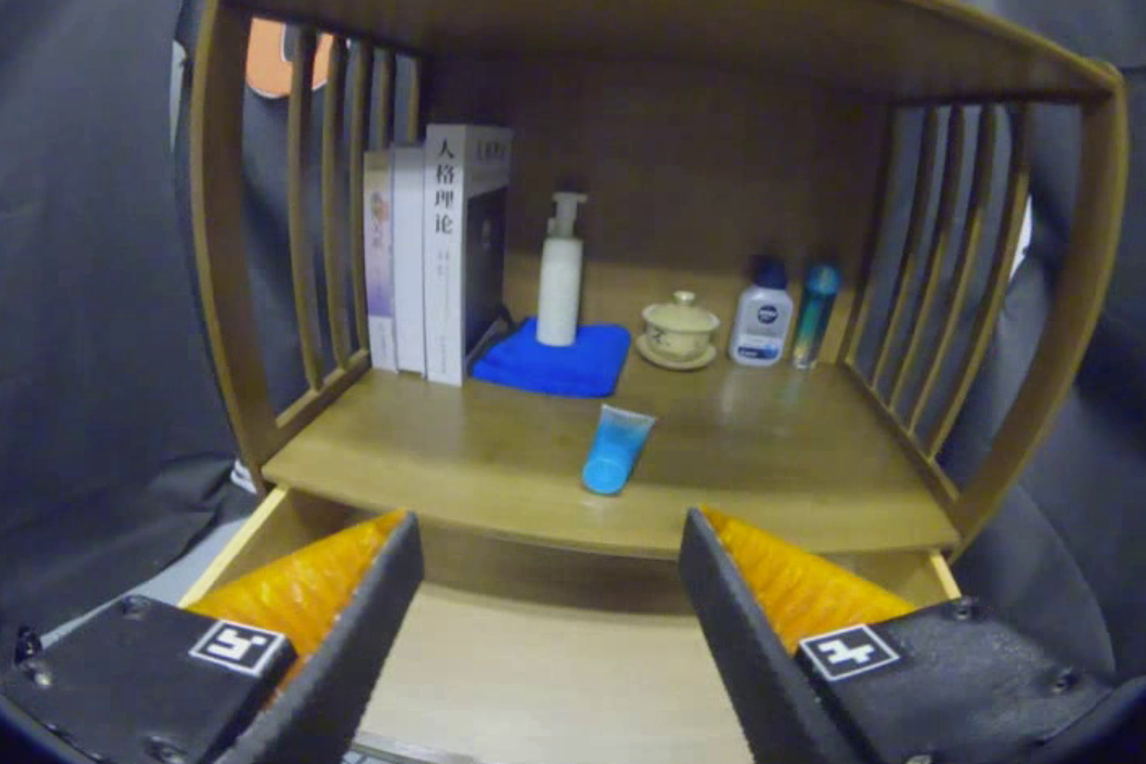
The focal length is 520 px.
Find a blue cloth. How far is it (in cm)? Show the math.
Pixel: (569, 370)
Opposite edges: (485, 352), (622, 363)
Span in pixels = √((622 − 485)² + (363 − 352)²) = 137 px
Actual span ≈ 13.8 cm
Distance from the camera = focal length × actual span / span in pixels = 520 × 13.8 / 137 = 52.4 cm
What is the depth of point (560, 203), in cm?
53.4
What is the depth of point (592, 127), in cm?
51.5
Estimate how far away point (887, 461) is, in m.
0.371
